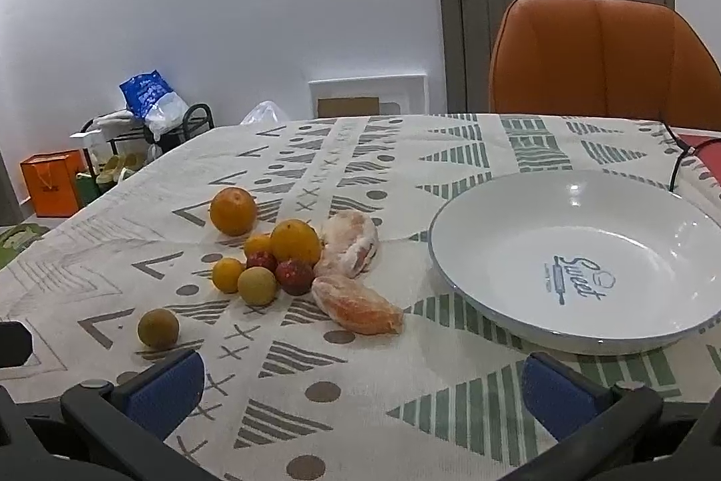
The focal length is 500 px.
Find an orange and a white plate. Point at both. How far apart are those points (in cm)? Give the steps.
Orange: pixel (233, 211), depth ~ 41.4 cm
White plate: pixel (585, 262), depth ~ 32.5 cm
Gap across the image ~ 26.9 cm
Depth gap = 41.4 - 32.5 = 8.9 cm
Distance = sqrt(gap across the image**2 + depth gap**2) = sqrt(26.9**2 + 8.9**2) = 28.3 cm
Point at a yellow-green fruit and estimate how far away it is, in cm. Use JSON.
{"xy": [159, 329], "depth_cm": 29.5}
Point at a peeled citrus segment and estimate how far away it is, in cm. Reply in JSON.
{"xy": [355, 307], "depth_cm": 29.3}
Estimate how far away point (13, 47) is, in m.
2.081
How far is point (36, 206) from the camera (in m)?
2.375
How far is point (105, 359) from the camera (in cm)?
29.3
